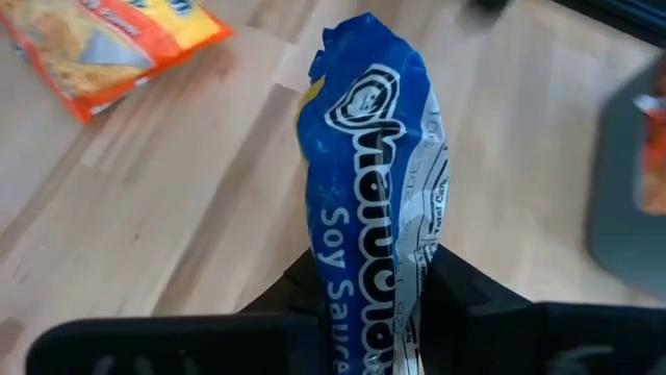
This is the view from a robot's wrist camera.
Question: Would you say the spot at (x=542, y=138) sits under 40 centimeters away from the camera?
Answer: Yes.

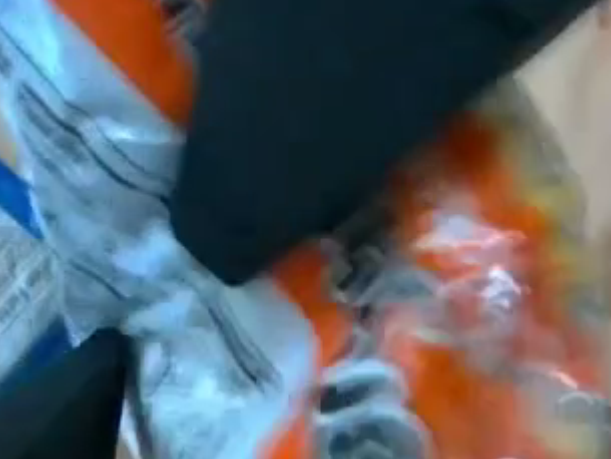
Question: Would you say the orange-red Maruchan noodle packet at (x=445, y=347) sits under 3 centimeters away from the camera?
Answer: No.

